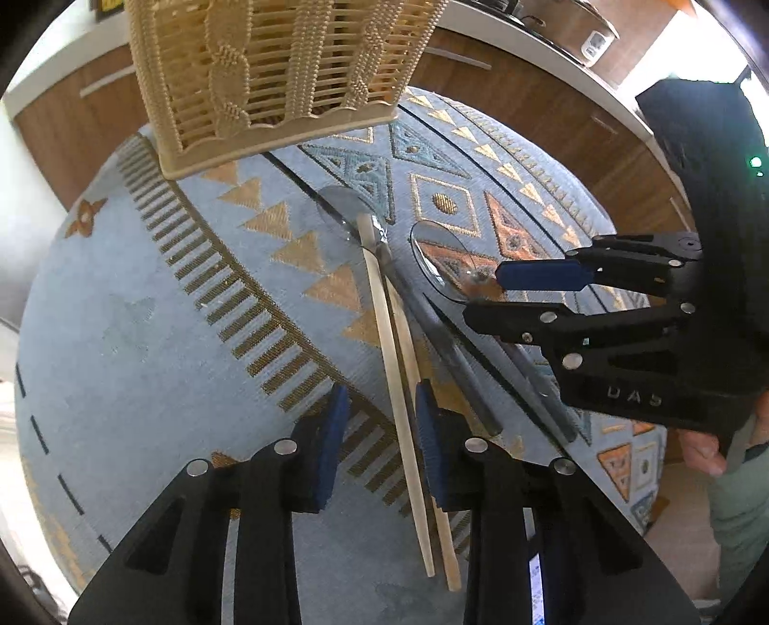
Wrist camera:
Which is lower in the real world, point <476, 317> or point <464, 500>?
point <476, 317>
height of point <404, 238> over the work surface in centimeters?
0.0 centimetres
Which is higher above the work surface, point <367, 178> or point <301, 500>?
point <301, 500>
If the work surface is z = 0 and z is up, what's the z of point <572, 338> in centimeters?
6.6 centimetres
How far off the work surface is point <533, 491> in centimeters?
7.1 centimetres
